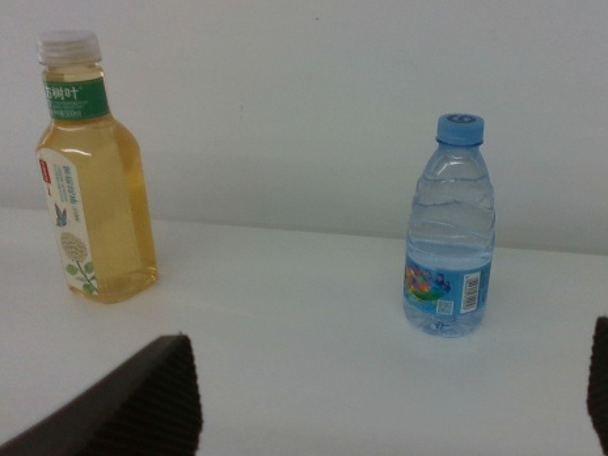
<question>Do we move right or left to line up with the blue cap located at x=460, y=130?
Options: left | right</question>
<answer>right</answer>
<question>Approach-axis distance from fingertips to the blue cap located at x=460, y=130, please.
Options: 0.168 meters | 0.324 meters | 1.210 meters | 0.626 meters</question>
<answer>0.324 meters</answer>
